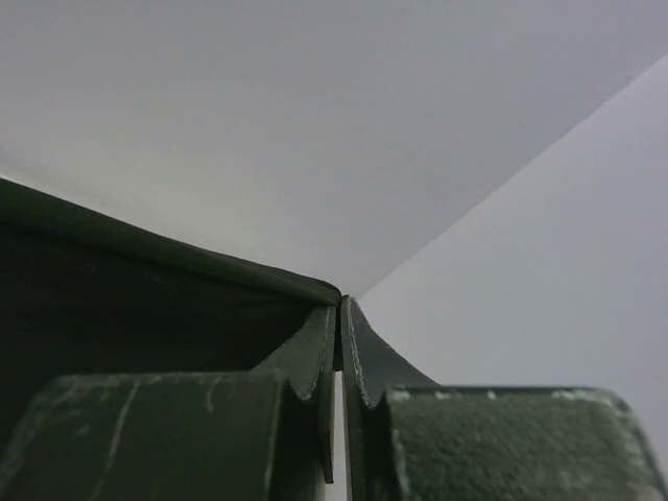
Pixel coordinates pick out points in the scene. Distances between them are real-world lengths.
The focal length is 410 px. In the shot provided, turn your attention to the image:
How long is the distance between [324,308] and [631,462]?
0.104 meters

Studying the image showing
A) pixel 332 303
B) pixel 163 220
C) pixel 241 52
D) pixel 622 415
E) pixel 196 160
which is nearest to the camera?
pixel 622 415

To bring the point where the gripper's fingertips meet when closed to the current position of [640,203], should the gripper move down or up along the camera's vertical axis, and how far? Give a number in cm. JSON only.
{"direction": "up", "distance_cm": 7.3}

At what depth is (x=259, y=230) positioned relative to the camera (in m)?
0.698

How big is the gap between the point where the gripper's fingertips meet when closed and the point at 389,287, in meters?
0.608

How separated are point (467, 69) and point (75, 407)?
1.725 ft

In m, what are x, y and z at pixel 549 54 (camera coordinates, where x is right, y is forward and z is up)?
(0.232, 0.455, 0.227)

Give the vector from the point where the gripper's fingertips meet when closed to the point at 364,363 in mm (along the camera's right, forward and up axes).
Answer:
(6, -64, -4)

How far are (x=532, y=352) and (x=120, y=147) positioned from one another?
60.5cm

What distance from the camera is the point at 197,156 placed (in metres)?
0.590

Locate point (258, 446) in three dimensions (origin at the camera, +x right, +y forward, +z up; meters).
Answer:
(-0.007, 0.032, -0.015)

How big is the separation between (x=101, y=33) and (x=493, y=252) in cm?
55.4

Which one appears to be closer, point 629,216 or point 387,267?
point 629,216

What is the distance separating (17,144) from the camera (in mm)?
589

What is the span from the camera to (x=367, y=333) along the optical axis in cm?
10.7

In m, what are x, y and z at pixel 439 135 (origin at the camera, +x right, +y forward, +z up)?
(0.129, 0.542, 0.161)

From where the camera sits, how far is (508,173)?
0.584 metres

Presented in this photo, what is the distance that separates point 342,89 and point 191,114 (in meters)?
0.204

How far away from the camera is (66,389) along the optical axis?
34mm

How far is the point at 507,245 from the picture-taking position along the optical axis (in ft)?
1.794

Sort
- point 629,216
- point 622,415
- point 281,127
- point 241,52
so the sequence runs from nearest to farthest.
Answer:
point 622,415
point 629,216
point 241,52
point 281,127

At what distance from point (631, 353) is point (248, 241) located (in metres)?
0.566

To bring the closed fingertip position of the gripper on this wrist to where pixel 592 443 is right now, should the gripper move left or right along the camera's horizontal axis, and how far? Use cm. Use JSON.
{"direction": "right", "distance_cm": 2.0}

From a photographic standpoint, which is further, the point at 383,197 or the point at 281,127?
the point at 383,197

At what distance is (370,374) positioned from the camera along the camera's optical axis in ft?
0.262

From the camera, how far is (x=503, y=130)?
0.532m

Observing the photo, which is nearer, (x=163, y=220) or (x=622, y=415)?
(x=622, y=415)
